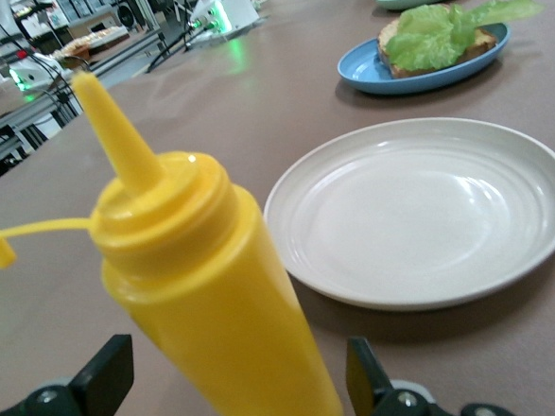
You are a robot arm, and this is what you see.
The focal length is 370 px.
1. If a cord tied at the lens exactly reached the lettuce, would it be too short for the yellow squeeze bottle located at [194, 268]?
no
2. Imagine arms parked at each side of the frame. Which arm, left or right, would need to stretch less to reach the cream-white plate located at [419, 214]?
right
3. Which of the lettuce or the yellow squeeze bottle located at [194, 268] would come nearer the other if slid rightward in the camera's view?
the yellow squeeze bottle
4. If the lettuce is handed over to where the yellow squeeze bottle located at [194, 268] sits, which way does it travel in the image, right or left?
left
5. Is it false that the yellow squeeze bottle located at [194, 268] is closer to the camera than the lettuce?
no
